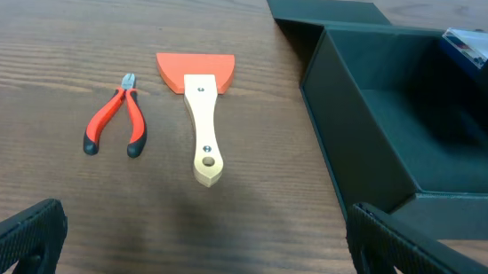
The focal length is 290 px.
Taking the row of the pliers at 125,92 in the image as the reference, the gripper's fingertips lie below it.
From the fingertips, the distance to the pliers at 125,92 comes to 23 centimeters.
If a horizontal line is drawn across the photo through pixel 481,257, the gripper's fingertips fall above it.
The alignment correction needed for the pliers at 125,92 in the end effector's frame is 9 centimeters to the left and 4 centimeters down.
